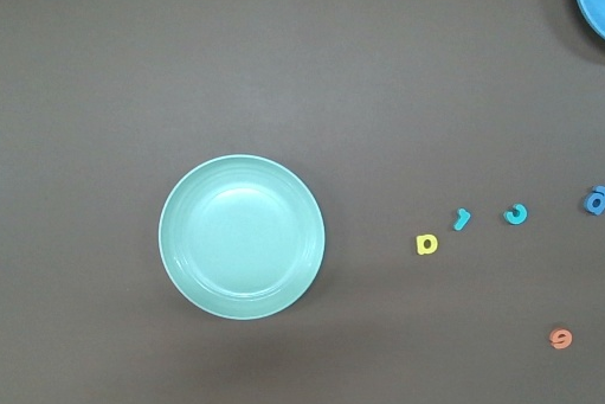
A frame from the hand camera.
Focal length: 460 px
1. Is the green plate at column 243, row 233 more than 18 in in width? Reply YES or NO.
NO
